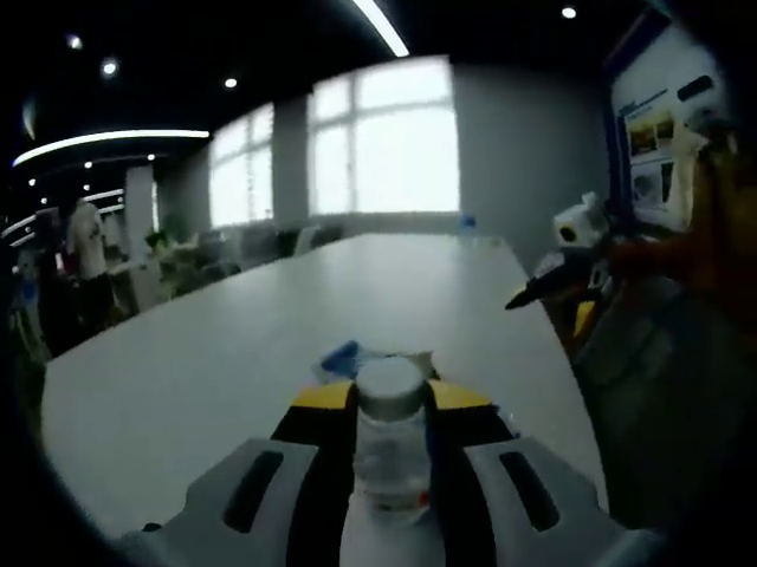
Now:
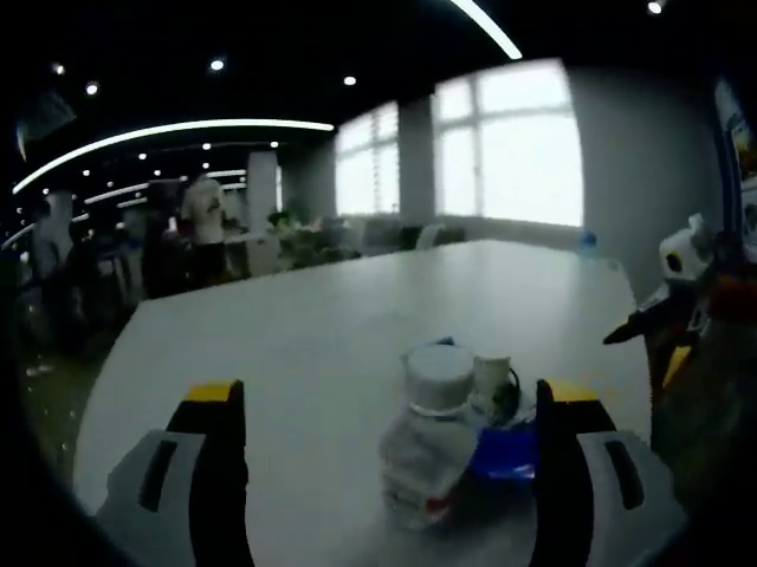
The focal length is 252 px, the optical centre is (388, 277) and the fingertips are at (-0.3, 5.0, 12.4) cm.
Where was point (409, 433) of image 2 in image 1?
[381, 446]
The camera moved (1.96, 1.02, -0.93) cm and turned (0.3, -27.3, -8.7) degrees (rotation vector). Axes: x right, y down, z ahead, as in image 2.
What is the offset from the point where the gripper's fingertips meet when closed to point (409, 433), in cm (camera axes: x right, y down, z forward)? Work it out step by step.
Same point in image 1: (381, 446)
Lens distortion: too large to triangulate
Depth ~ 10.6 cm
Right of the camera ~ 1.0 cm
Down from the camera ~ 7.7 cm
Offset = (right, down, depth) - fingertips = (1.0, 7.7, 10.6) - (-0.3, 5.0, 12.4) = (1.3, 2.7, -1.8) cm
Between the fingers? no
